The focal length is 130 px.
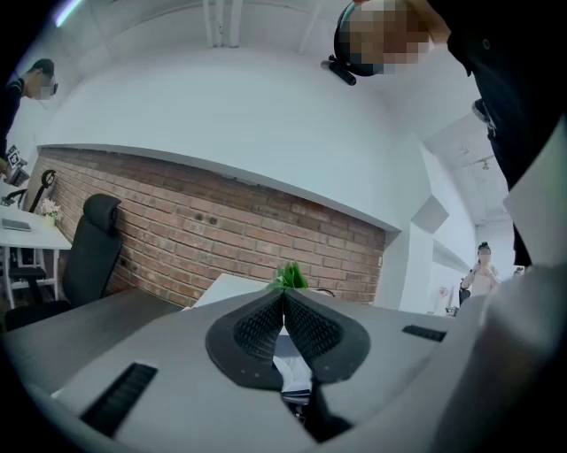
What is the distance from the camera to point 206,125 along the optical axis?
0.491 m

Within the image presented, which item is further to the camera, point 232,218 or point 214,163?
point 232,218

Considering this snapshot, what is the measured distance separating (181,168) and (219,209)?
31.8 cm

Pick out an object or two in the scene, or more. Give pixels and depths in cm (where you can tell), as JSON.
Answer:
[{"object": "black office chair", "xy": [89, 257]}, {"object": "brick wall", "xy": [221, 230], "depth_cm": 58.1}]

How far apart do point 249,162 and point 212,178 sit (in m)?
0.230

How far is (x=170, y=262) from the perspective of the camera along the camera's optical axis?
1.642ft

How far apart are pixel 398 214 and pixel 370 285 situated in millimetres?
488

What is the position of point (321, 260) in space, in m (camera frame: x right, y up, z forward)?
(0.200, -0.188, 0.673)

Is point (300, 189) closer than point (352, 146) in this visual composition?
Yes

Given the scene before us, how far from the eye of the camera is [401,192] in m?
0.726

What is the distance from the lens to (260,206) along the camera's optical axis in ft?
2.091

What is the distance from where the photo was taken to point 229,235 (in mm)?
585

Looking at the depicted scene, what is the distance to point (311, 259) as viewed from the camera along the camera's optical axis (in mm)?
661

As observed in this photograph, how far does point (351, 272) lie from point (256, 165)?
0.758 metres

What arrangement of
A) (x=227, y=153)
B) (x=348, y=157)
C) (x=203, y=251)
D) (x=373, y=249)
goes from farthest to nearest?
1. (x=373, y=249)
2. (x=348, y=157)
3. (x=203, y=251)
4. (x=227, y=153)

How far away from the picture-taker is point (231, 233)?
0.590 meters

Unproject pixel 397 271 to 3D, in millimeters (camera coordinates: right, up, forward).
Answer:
(699, -285, 647)

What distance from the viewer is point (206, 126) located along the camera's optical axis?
49.0cm
